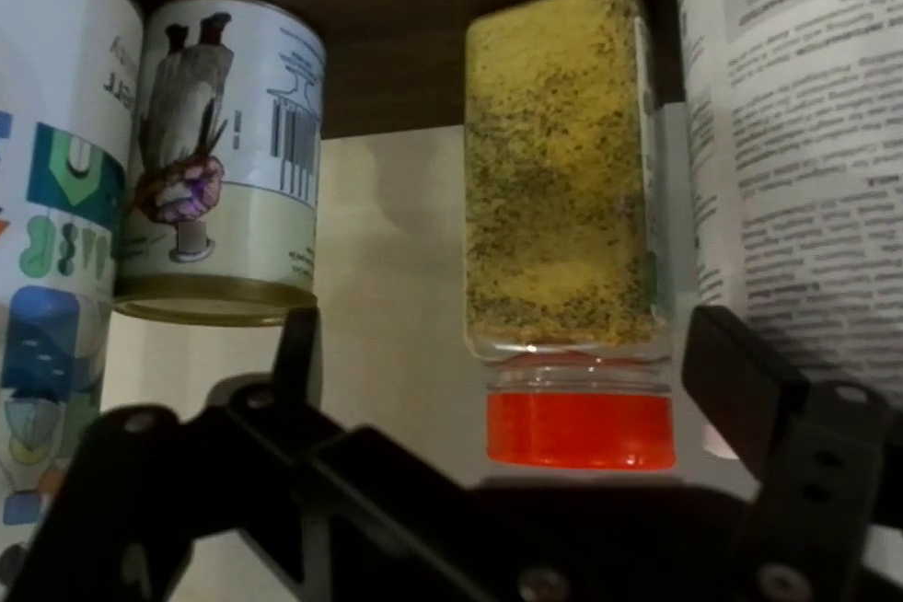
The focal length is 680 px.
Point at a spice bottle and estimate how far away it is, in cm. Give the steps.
Location: (567, 329)
Edge pixels: (466, 236), (658, 223)
Apparent size = √((658 − 466)² + (236 − 223)²) = 192 px
True size ≈ 5.5 cm
Distance from the camera = focal length × true size / apparent size = 680 × 5.5 / 192 = 19.5 cm
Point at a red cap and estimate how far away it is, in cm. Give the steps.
Location: (563, 430)
Edge pixels: (487, 429), (672, 433)
Apparent size = √((672 − 487)² + (433 − 429)²) = 185 px
True size ≈ 5.2 cm
Distance from the camera = focal length × true size / apparent size = 680 × 5.2 / 185 = 19.1 cm
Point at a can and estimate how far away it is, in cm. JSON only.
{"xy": [224, 166], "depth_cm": 21.2}
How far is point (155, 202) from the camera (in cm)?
21.1
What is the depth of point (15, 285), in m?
0.161
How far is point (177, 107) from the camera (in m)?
0.217
